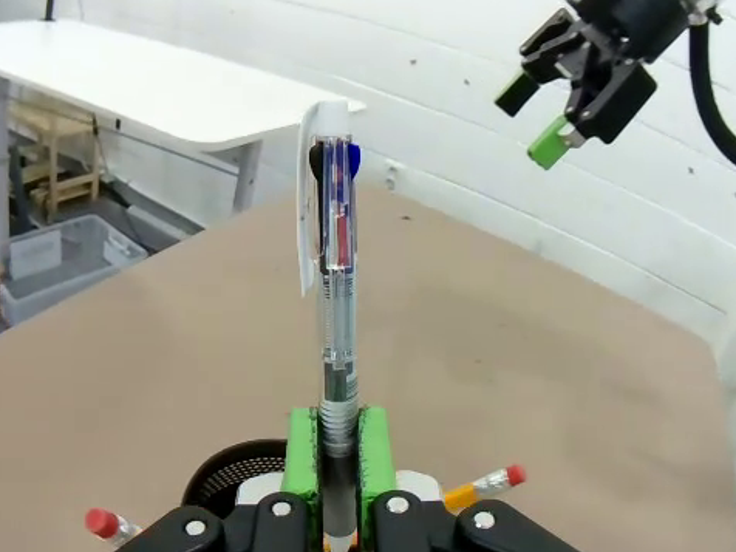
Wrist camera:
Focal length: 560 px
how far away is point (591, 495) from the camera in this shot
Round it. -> 15 inches
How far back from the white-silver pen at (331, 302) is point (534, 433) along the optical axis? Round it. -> 11 inches
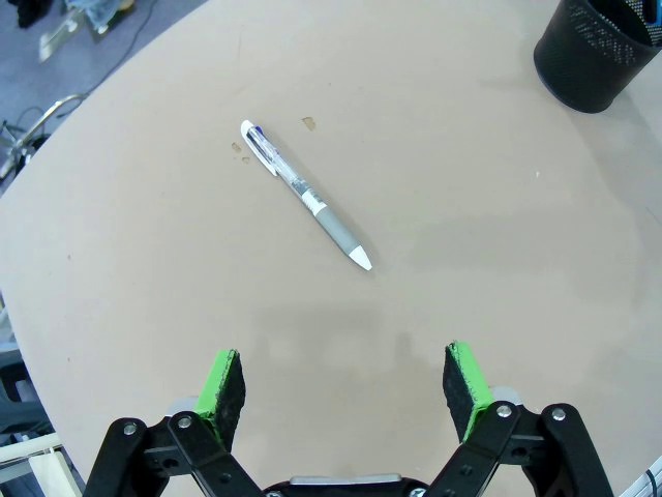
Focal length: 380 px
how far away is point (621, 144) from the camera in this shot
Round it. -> 9 inches
